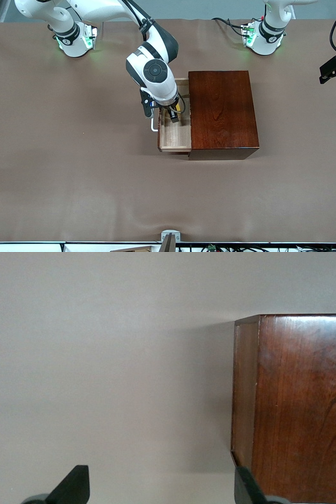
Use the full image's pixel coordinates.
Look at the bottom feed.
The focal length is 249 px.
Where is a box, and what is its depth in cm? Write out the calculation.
Position in the image: (316, 408)
Opposite edges: (305, 314), (305, 502)
Span in the image = 502 - 314 = 188 px
Physical span: about 33.7 cm
Depth = focal length * physical span / span in the image = 249 * 33.7 / 188 = 44.6 cm
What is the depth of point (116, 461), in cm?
68.7
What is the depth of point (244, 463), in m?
0.50
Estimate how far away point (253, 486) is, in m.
0.12
